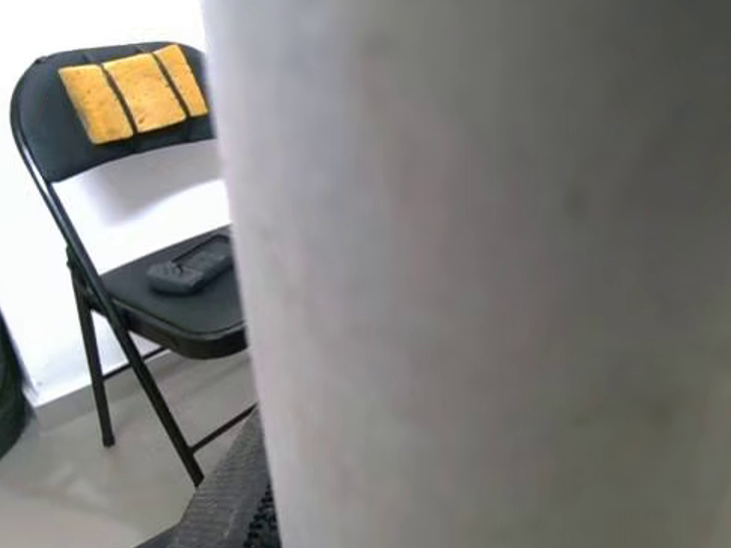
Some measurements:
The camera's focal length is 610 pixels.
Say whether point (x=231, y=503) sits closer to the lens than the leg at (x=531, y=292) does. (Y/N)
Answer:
N.
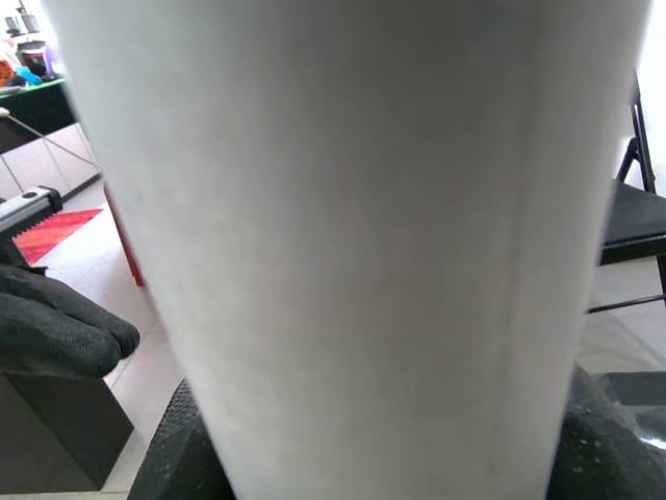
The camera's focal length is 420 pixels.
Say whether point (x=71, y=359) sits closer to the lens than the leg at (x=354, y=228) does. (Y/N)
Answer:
N.
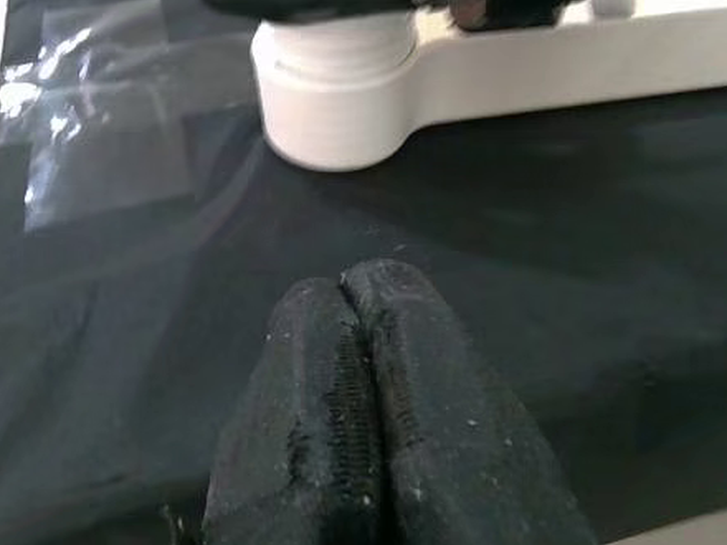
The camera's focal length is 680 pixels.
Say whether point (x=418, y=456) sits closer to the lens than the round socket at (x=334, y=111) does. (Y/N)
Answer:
Y.
